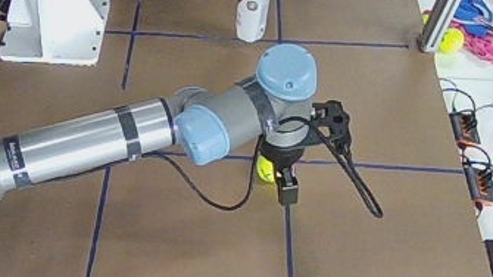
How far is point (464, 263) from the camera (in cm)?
108.9
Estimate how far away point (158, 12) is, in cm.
152.9
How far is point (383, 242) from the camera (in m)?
1.118
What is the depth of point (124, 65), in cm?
140.4
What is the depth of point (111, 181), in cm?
120.1
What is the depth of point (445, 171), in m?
1.218
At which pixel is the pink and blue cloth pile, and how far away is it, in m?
(474, 15), 1.649 m
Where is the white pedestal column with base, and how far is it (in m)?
(50, 19), 1.372 m
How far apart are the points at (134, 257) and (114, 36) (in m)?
0.661
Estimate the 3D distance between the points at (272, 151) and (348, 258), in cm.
39.8
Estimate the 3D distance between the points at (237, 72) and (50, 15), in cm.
49.3
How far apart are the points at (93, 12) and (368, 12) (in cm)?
76.4
